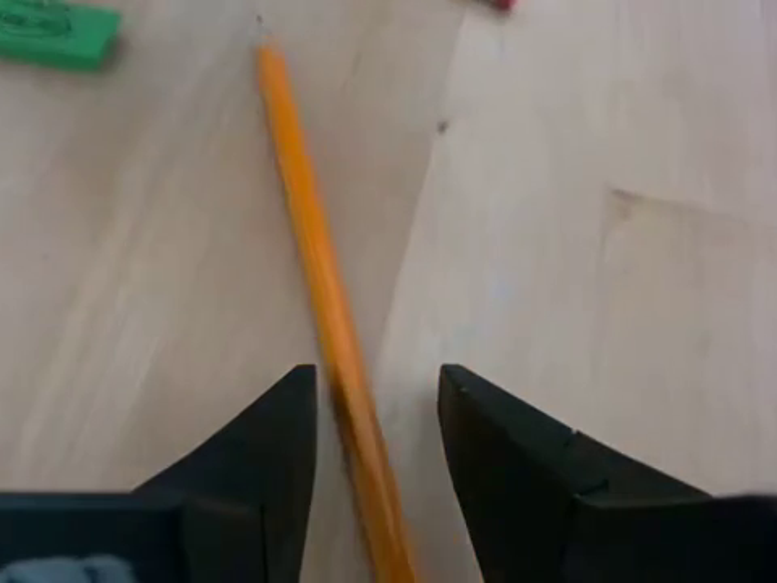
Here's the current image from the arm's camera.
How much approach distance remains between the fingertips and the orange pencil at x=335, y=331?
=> Estimated 1.5 cm.
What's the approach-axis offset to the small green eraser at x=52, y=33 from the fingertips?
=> Around 8.2 cm forward.
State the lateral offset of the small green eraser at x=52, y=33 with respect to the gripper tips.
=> 9.6 cm to the left.
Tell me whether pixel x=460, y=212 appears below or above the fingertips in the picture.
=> Pixel x=460, y=212 appears above the fingertips in the picture.
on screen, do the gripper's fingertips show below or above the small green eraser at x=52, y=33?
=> In the image, the gripper's fingertips are below the small green eraser at x=52, y=33.
